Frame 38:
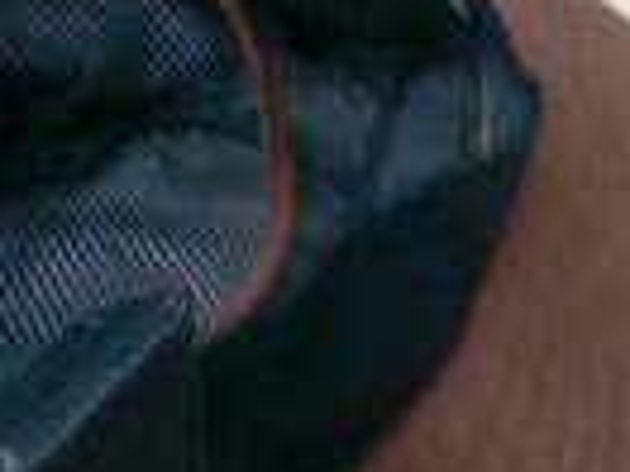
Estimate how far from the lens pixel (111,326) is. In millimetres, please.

91

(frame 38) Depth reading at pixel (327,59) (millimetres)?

276

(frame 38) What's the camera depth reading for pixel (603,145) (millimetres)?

253

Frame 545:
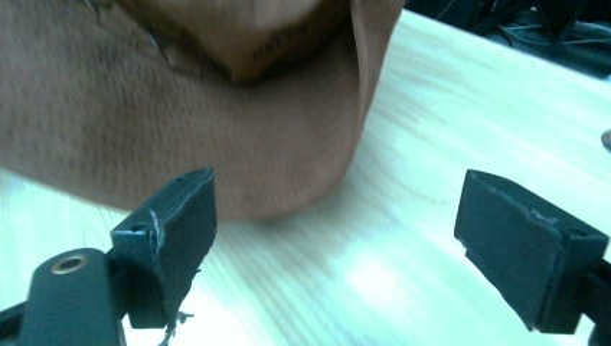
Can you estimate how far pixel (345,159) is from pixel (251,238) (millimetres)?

93

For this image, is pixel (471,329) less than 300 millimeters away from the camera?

yes

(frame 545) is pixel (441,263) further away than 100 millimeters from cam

yes

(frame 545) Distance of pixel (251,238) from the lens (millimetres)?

225

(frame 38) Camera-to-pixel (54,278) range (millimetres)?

281

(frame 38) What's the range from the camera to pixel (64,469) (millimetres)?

74

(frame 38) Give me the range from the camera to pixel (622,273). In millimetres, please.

227

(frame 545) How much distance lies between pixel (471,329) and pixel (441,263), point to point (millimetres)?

41

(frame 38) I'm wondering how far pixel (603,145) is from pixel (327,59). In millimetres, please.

75

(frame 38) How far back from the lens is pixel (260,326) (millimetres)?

151

